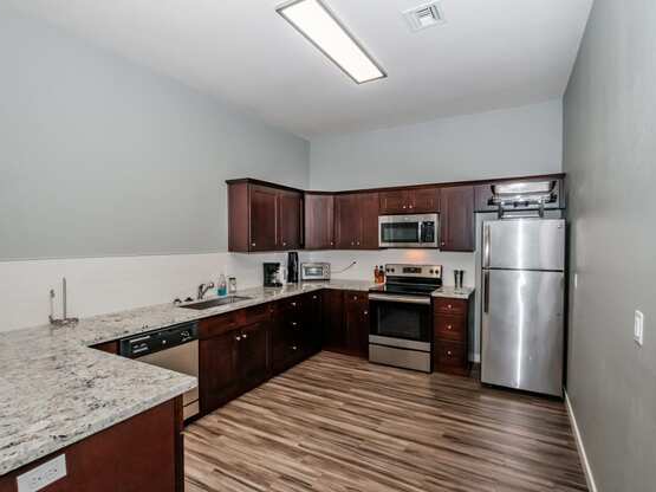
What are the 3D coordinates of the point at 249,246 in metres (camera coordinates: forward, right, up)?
(3.91, -0.86, -0.01)

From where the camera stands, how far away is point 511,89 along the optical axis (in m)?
3.48

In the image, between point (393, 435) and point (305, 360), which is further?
point (305, 360)

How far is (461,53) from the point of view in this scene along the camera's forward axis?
2.82m

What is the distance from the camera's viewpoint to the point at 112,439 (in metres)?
1.31

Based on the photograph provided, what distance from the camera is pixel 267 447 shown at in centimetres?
258

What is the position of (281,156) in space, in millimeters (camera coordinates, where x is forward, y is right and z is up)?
(4905, -635, 1256)

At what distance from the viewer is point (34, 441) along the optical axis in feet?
3.61

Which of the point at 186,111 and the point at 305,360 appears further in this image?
the point at 305,360

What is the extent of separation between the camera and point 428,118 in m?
4.43

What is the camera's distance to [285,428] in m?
2.81

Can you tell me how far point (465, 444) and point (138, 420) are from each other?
2.23 m

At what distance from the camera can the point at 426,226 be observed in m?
4.14

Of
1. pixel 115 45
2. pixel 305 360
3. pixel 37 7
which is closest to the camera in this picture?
pixel 37 7

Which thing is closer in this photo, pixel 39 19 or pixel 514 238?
pixel 39 19

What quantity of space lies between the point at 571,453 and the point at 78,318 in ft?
12.3

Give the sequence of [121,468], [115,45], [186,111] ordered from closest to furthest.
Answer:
[121,468] < [115,45] < [186,111]

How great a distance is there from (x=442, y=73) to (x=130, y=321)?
3.39 meters

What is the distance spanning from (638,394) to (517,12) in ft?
7.91

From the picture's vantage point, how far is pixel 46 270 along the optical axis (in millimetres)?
2591

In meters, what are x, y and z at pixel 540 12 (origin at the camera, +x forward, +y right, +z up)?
(2.30, 1.47, 1.61)

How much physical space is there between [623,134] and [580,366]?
1.75 metres

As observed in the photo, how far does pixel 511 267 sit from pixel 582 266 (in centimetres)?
81
